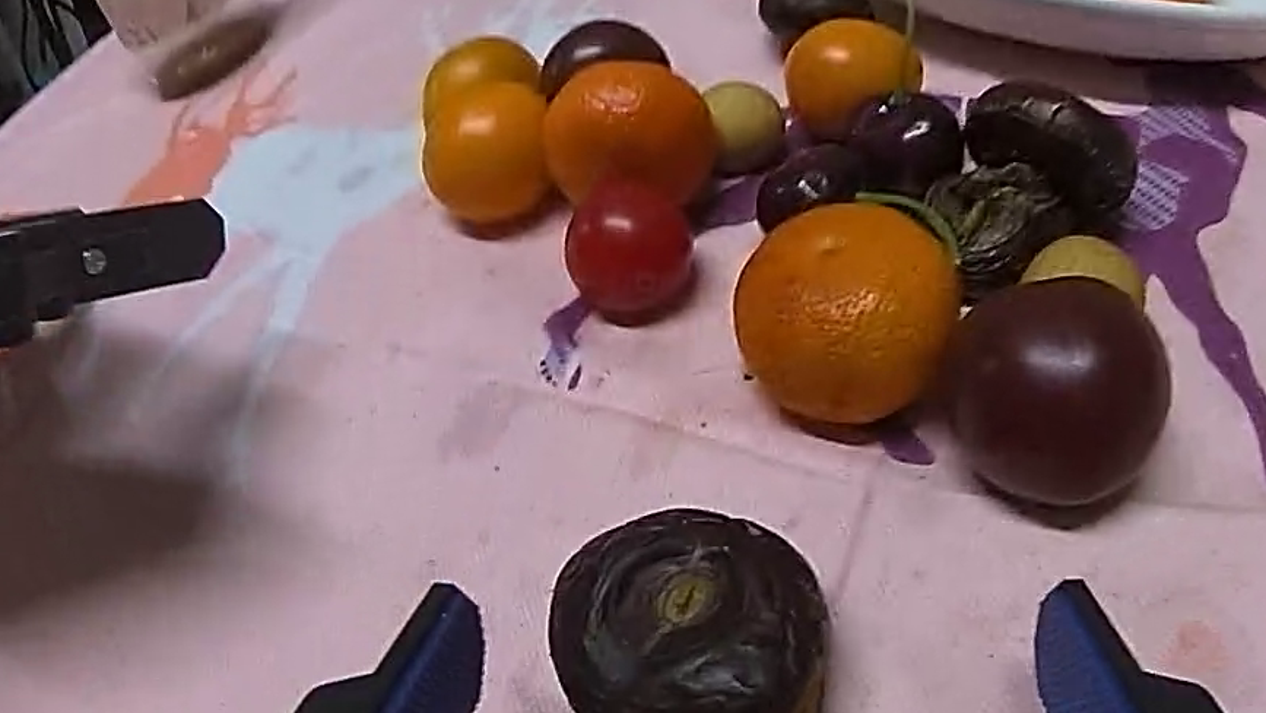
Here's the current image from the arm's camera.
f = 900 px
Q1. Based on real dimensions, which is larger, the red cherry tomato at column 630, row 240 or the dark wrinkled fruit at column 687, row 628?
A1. dark wrinkled fruit

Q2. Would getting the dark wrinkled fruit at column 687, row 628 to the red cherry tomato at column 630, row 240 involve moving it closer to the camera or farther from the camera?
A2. farther

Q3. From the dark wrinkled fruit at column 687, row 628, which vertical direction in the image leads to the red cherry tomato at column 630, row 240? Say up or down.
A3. up

